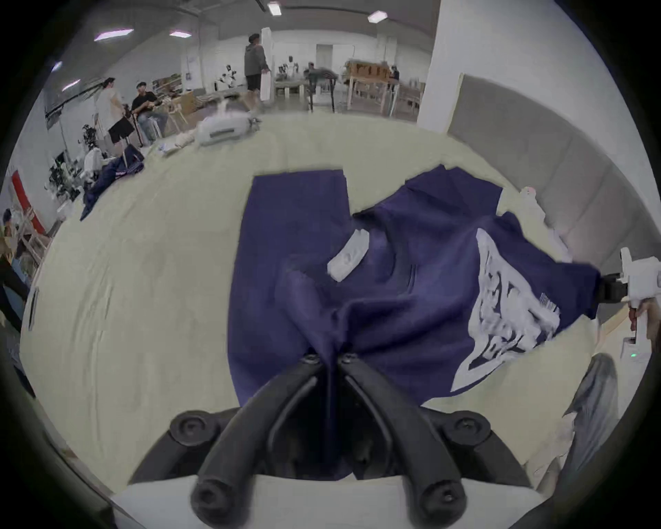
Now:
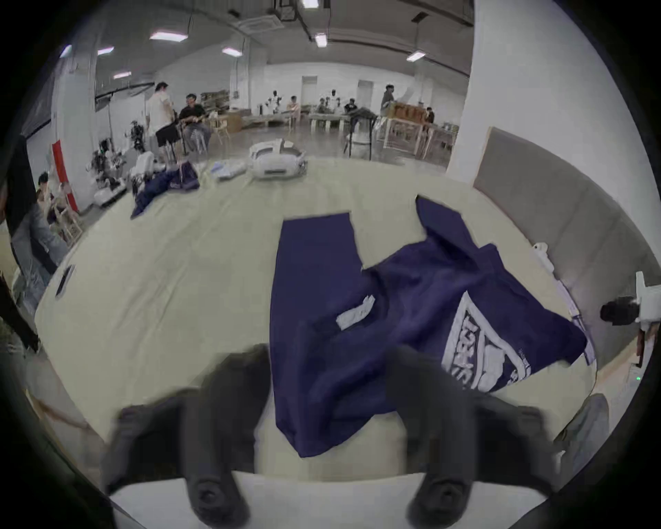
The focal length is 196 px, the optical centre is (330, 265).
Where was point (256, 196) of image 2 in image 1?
[202, 161]
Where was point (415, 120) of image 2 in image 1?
[379, 77]
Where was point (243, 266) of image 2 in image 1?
[181, 236]
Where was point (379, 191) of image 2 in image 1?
[343, 137]
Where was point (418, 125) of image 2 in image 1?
[382, 83]
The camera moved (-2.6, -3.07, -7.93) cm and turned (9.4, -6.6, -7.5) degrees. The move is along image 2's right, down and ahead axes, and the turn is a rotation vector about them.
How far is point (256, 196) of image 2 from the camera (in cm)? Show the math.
Same point in image 1: (202, 161)
Lens distortion: too large to triangulate
Depth by eye ~ 55.9 cm
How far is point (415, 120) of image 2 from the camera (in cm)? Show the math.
Same point in image 1: (379, 77)
Lens distortion: too large to triangulate
Depth by eye ~ 302.0 cm
